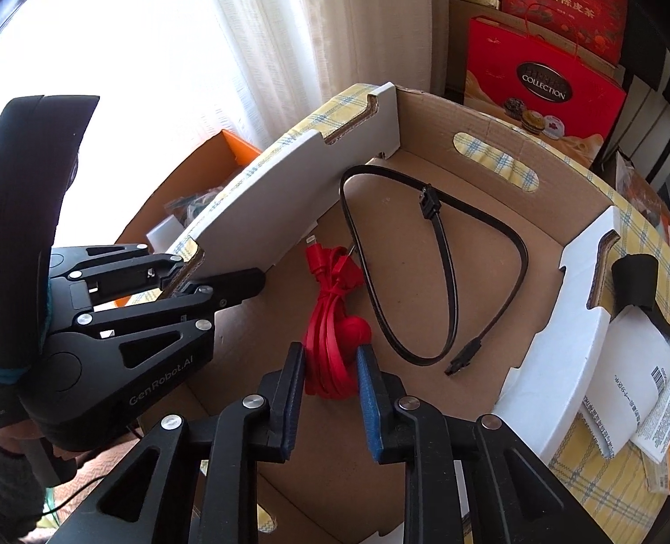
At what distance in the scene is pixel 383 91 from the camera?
155 millimetres

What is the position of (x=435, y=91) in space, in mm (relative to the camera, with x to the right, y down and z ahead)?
(241, -431, 516)

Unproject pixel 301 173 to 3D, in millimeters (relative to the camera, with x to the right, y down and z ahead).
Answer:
(-19, -57, 149)

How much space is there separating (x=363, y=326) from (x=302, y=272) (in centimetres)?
5.8

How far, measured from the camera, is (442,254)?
0.530 ft

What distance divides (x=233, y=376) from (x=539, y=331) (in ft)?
0.63

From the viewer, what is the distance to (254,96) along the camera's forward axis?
35.8 cm

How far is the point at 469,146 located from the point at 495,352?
173mm

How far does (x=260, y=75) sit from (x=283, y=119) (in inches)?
3.71

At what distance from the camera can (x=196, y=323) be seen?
10.0 centimetres

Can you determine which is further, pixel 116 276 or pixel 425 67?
pixel 425 67

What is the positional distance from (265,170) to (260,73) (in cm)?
31.0

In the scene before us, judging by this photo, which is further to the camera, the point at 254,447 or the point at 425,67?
the point at 425,67

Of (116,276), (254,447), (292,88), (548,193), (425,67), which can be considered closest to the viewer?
(254,447)

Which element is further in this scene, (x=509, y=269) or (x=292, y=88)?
(x=292, y=88)

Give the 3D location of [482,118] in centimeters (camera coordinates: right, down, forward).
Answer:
(9.4, -9.8, 13.6)

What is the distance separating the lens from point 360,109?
0.822ft

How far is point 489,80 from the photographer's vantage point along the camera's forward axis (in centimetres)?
38.4

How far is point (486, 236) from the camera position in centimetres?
16.3

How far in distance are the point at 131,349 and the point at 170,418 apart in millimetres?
31

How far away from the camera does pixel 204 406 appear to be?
0.469 feet

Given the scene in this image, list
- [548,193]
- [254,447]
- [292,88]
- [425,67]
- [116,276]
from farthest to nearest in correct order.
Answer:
[425,67]
[292,88]
[548,193]
[116,276]
[254,447]

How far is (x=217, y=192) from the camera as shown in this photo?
383mm
